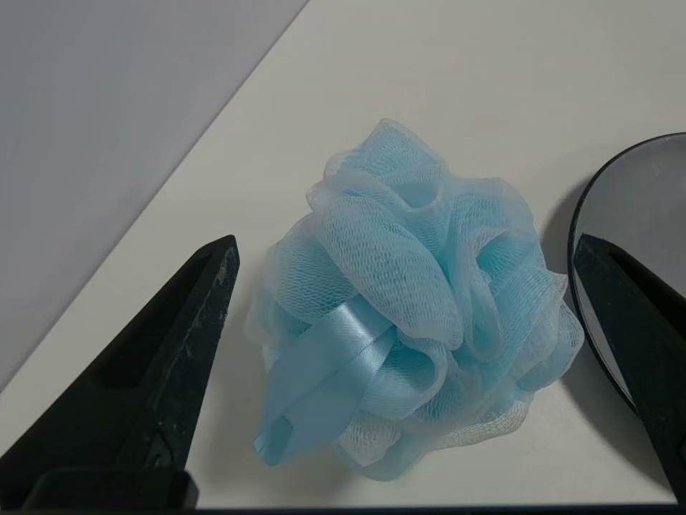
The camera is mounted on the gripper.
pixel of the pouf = (408,301)
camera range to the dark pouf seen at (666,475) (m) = Not in the image.
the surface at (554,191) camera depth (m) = 0.297
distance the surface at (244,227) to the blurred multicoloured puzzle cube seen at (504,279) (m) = Blurred multicoloured puzzle cube not visible.
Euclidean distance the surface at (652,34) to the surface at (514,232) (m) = 0.319
